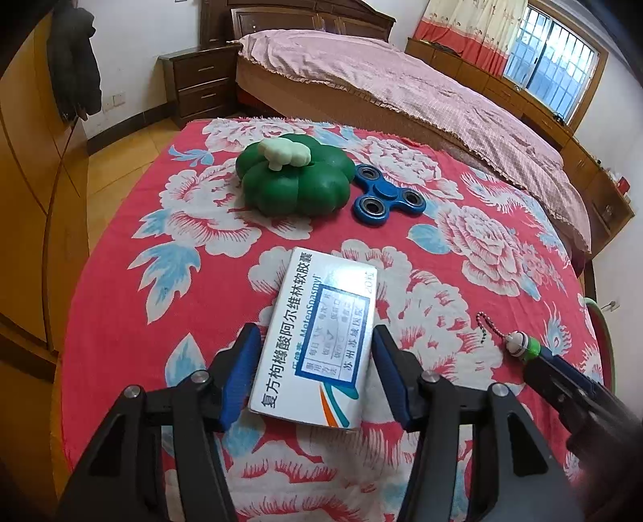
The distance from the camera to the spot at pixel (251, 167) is 6.5 inches.
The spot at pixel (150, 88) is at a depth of 39.9 inches.
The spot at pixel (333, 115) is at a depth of 34.0 inches.
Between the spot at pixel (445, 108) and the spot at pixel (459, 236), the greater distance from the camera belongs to the spot at pixel (445, 108).
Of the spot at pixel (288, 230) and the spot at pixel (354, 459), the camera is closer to the spot at pixel (354, 459).
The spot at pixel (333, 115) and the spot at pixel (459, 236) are 34.9 inches apart.
